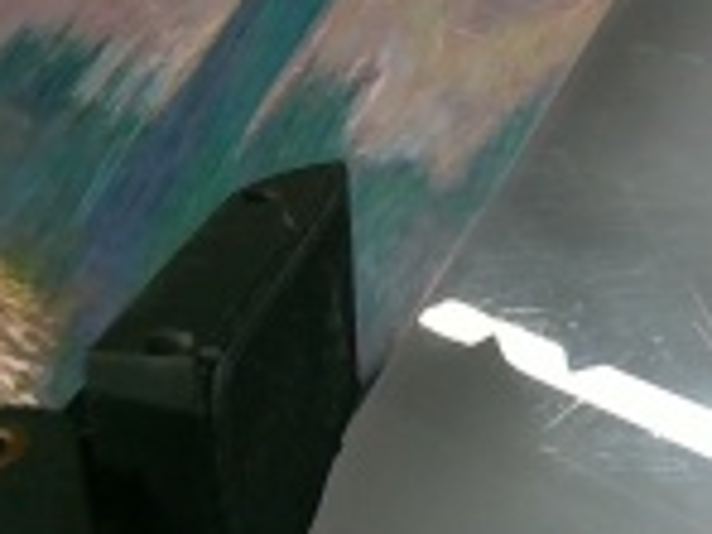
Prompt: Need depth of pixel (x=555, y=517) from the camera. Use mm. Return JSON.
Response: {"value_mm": 140}

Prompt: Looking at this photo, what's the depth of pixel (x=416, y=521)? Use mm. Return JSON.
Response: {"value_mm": 153}

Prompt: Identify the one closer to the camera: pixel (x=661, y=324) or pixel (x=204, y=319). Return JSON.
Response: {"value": "pixel (x=204, y=319)"}

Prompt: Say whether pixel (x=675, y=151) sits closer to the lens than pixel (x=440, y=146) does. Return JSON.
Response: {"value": false}

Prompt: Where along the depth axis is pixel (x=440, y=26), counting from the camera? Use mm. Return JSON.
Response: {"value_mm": 129}

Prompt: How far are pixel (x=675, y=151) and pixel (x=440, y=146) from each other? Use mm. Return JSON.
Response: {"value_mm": 46}

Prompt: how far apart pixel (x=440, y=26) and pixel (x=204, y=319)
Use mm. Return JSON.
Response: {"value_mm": 68}

